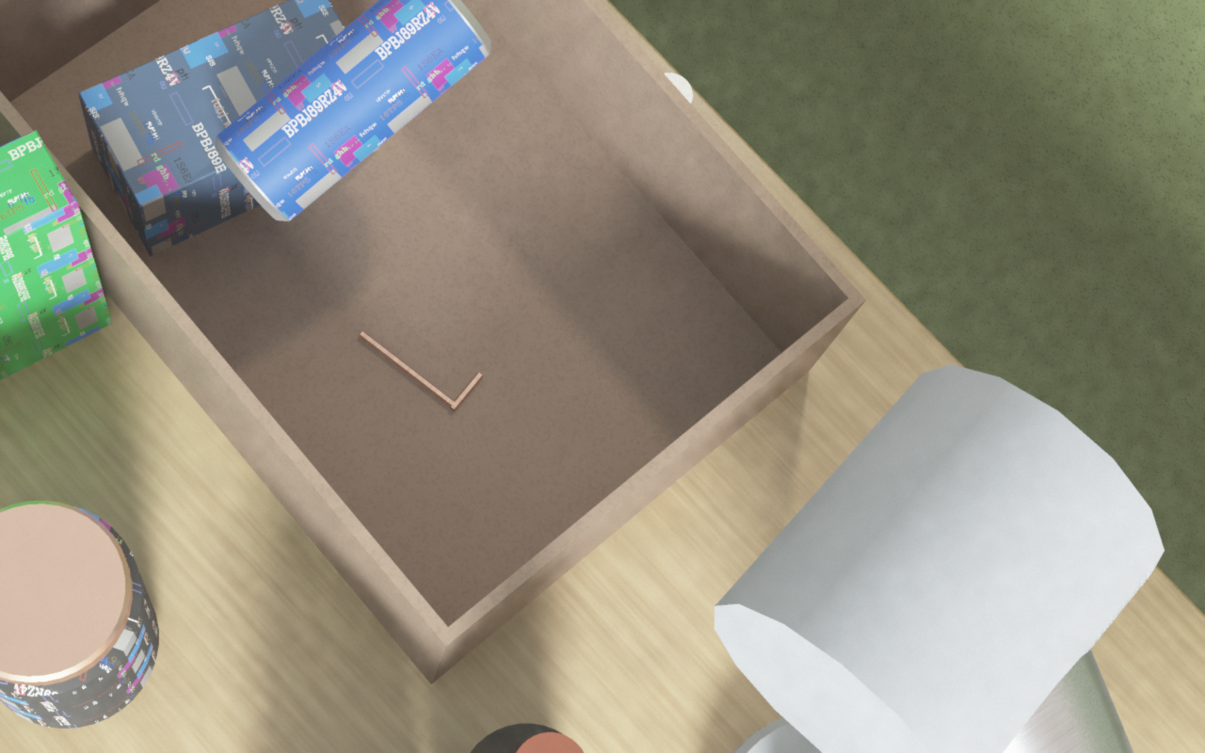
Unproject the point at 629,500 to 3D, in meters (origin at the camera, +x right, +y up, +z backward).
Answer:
(0.013, -0.058, -0.989)

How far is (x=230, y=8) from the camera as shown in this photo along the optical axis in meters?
1.135

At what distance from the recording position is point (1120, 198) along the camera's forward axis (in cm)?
143.2

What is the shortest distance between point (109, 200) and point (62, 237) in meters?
0.157

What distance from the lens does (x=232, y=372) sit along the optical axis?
0.959 meters

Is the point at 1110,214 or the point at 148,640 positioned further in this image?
the point at 1110,214

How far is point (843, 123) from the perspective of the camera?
166.5 cm

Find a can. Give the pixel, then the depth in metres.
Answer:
(349, 100), 0.989 metres

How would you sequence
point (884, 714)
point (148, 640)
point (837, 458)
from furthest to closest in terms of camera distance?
point (837, 458) > point (148, 640) > point (884, 714)

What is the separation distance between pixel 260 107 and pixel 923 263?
2.749 ft

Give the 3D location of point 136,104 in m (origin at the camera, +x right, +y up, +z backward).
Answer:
(-0.228, 0.133, -1.036)

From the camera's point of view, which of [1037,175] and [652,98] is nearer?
[652,98]

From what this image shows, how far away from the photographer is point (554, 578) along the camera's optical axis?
1055 mm

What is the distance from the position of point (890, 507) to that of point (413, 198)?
0.532 metres

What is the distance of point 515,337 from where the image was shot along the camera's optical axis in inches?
43.47

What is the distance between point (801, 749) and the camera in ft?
3.382

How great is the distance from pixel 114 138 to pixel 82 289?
0.077m

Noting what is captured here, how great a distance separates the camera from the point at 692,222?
1.105 metres
